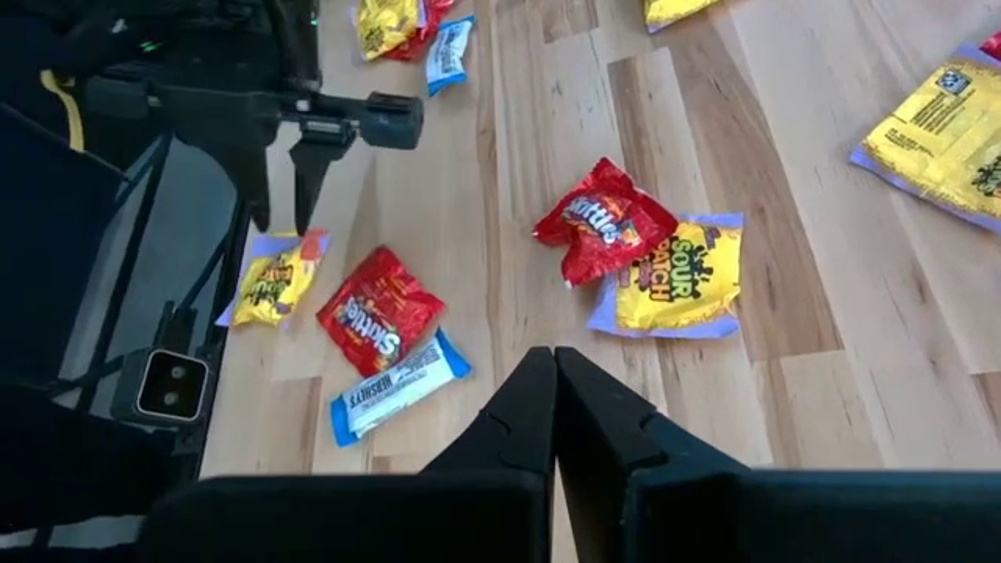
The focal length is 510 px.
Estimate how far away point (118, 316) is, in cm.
170.4
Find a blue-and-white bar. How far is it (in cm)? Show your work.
Position in the image: (399, 388)
Opposite edges: (334, 432), (455, 349)
Apparent size = sqrt((455 - 334)**2 + (432 - 349)**2) = 147 px
Real size ~ 9.2 cm
Distance from the camera = focal length * real size / apparent size = 510 * 9.2 / 147 = 31.9 cm
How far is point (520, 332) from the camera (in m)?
0.309
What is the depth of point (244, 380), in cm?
36.7
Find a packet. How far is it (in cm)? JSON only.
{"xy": [276, 279], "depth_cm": 38.1}
